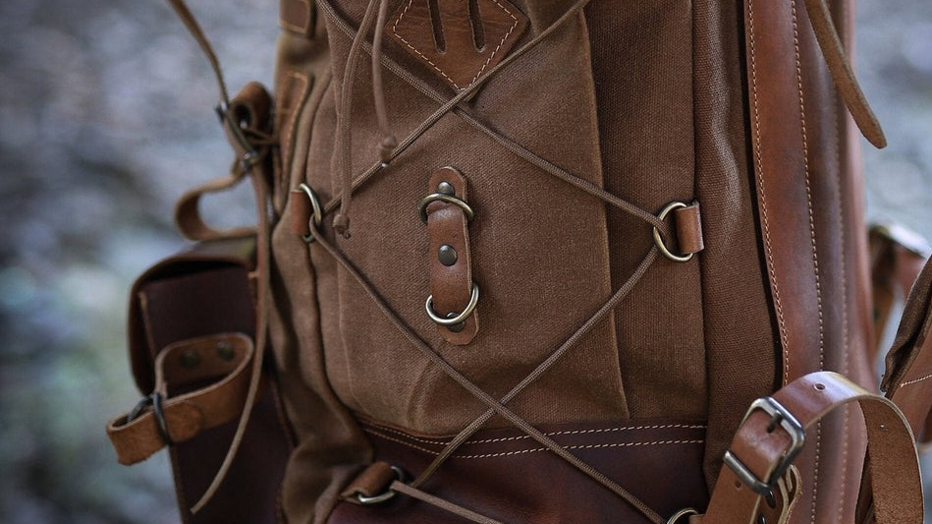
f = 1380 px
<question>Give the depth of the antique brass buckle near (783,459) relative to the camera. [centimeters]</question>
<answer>Roughly 49.0 cm.</answer>
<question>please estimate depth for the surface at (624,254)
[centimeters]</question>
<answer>About 53.2 cm.</answer>
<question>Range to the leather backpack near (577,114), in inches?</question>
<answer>Estimated at 20.3 in.</answer>
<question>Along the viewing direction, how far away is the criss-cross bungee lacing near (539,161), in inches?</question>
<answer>Roughly 20.4 in.</answer>
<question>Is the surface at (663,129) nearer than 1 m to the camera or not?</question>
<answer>Yep.</answer>
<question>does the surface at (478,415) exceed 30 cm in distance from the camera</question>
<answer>Yep.</answer>
